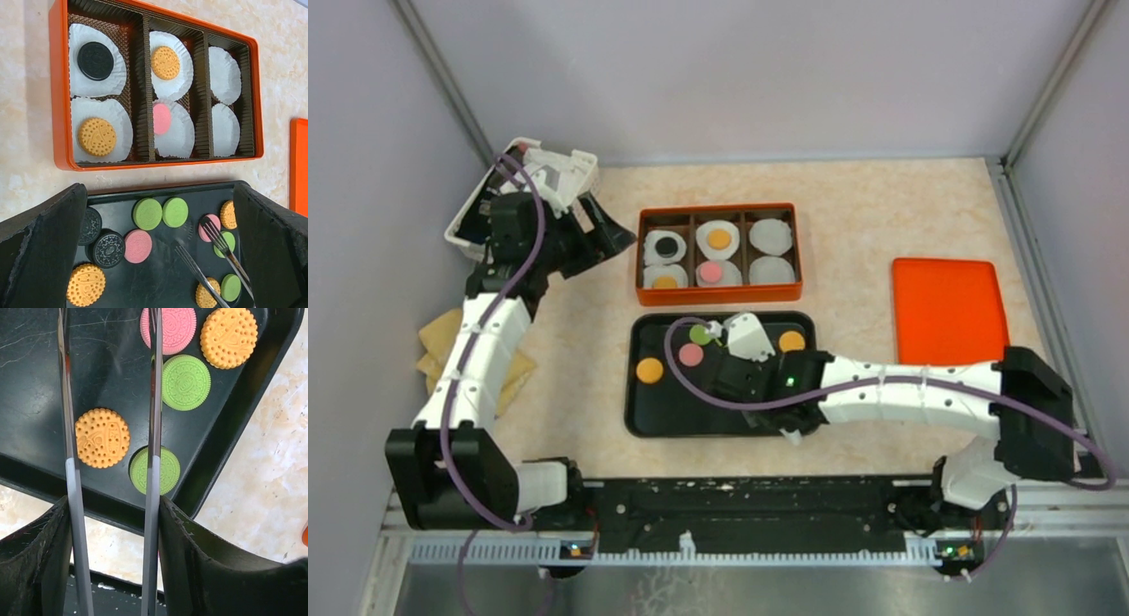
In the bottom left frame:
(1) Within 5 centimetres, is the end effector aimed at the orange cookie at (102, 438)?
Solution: yes
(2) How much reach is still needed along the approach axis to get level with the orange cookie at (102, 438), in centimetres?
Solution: 8.0
